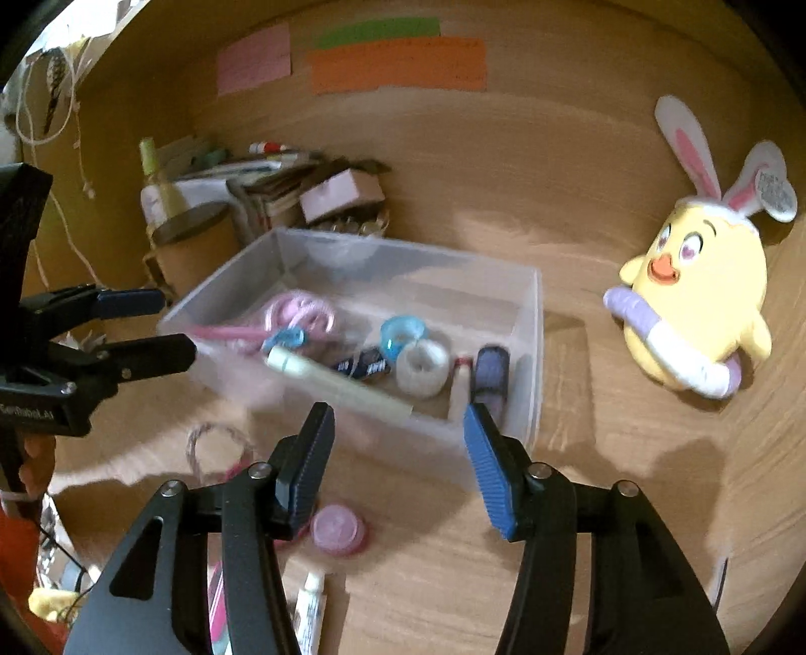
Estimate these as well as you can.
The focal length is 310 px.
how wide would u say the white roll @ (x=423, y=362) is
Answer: 3.9 centimeters.
